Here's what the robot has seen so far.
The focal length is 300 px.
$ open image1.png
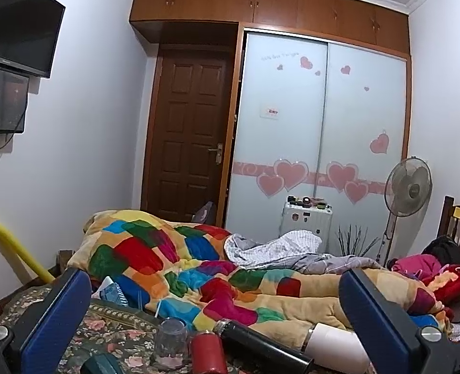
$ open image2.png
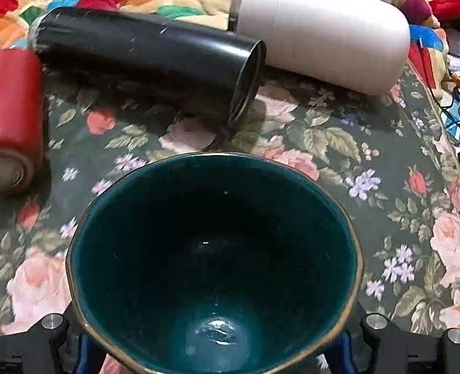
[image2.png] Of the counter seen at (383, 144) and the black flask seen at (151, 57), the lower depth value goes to the black flask.
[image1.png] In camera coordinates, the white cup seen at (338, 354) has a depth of 46 cm.
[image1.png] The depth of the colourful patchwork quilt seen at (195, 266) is 113 cm.
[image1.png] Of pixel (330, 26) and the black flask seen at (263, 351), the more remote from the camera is pixel (330, 26).
